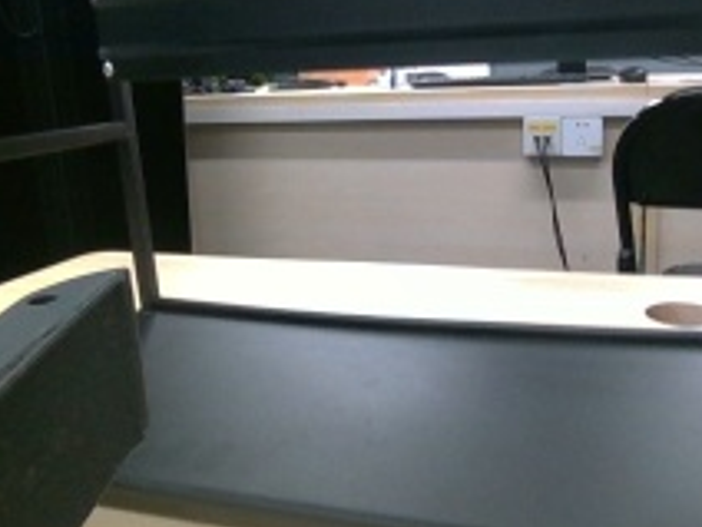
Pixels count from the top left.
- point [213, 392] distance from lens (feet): 1.2
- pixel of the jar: not in view
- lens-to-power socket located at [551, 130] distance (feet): 5.1
